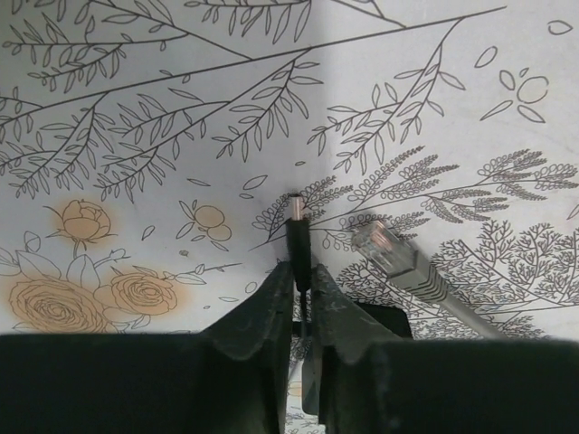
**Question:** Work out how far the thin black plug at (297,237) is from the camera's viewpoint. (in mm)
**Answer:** Around 133 mm.

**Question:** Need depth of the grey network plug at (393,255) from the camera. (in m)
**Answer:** 0.131 m or so.

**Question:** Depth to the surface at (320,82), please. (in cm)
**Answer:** Close to 10.7 cm.

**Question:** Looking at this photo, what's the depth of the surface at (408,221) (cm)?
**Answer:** 13.4 cm.

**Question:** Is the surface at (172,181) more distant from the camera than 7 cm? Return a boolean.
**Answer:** True

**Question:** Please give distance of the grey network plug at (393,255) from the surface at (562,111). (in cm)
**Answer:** They're about 6.6 cm apart.

